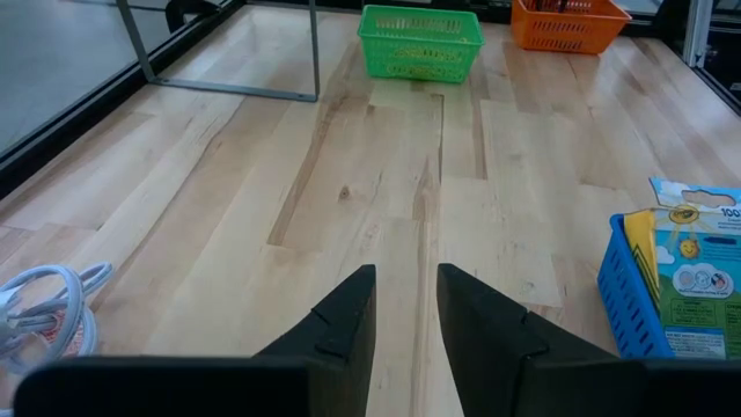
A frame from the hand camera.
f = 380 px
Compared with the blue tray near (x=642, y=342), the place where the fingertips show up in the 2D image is higher.
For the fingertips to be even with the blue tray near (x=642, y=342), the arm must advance 72 millimetres.
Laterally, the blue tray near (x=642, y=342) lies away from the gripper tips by 138 millimetres right.
